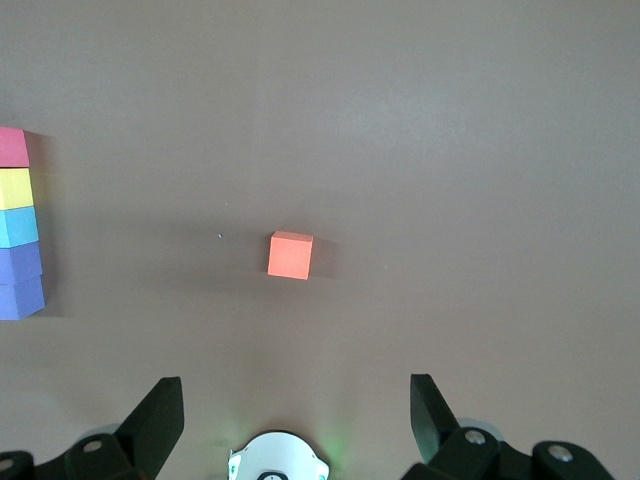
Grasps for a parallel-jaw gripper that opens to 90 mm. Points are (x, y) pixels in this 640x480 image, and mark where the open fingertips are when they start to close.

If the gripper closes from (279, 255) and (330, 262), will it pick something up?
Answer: No

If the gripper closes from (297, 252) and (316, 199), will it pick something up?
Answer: No

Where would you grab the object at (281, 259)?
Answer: [[266, 250], [317, 256]]

